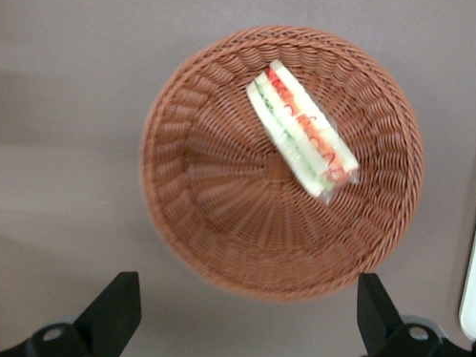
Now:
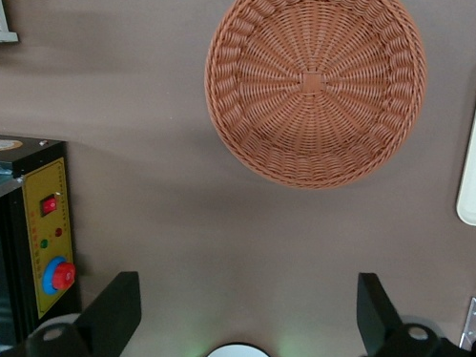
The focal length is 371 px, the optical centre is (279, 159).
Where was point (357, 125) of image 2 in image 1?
[336, 218]
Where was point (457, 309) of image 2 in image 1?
out of view
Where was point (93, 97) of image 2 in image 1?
[5, 175]
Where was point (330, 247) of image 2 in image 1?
out of view
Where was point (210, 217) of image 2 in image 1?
[152, 323]
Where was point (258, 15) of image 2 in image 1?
[211, 84]
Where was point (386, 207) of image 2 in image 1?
hidden
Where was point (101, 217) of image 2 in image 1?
[12, 322]
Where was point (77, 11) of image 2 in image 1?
out of view
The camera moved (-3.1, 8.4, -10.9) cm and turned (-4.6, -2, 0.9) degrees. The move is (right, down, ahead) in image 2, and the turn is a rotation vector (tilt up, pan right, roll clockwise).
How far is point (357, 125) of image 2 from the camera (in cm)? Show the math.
In image 1: (336, 218)
Lens distortion: small
Without the rotation = (336, 218) rotated by (4.6, 2, -0.9) degrees = (349, 187)
Disparity in y = 187 − 125 = 62 px
Pixels from centre = 187 − 159 = 28 px
Depth = (focal length × move down − pixels from centre × move ahead) / disparity = (371 × 8.4 − 28 × (-10.9)) / 62 = (3116.4 − (-305.2)) / 62 = 3421.6 / 62 = 55.2 cm
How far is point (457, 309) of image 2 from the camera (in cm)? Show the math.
In image 1: out of view, so can't triangulate
Estimated depth ≈ 64.7 cm
